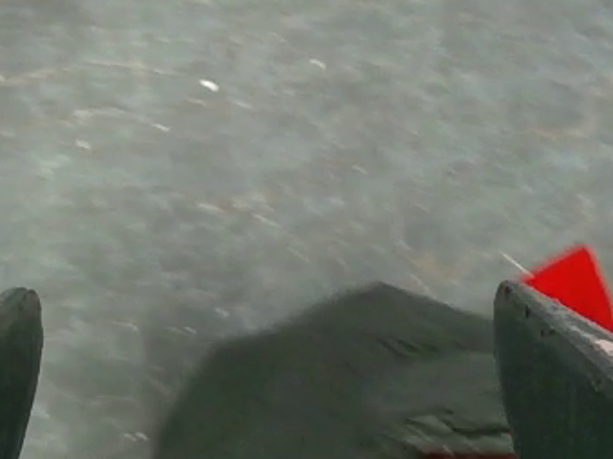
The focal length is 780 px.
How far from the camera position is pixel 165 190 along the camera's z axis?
0.56 meters

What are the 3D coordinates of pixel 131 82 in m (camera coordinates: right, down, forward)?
(-0.133, -0.111, 0.581)

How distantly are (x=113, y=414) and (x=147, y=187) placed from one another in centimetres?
16.1

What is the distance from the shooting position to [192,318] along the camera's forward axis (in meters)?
0.54

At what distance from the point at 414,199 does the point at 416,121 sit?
71 mm

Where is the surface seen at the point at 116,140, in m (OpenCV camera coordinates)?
(-0.139, -0.065, 0.563)

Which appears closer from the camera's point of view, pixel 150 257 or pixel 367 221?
pixel 150 257

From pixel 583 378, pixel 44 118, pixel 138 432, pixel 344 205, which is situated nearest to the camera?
pixel 583 378

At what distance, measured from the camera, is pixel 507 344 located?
14.1 cm

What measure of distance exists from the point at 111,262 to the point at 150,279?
0.03 m

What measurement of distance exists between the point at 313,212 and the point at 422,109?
14.5 centimetres

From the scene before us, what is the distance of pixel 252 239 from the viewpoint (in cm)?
57.6

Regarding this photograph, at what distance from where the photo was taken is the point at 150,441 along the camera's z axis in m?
0.51

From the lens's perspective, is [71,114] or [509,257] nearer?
[71,114]

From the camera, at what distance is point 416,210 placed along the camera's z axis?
634mm

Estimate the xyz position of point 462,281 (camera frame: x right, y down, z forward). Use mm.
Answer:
(123, 41, 629)

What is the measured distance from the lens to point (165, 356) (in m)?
0.53

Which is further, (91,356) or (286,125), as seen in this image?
(286,125)

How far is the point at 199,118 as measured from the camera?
0.59 m

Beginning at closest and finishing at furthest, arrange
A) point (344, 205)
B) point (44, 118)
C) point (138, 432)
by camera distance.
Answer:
point (138, 432), point (44, 118), point (344, 205)

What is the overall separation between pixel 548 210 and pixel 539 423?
1.914ft

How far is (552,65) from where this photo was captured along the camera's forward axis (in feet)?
2.42

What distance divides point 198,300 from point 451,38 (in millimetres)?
340
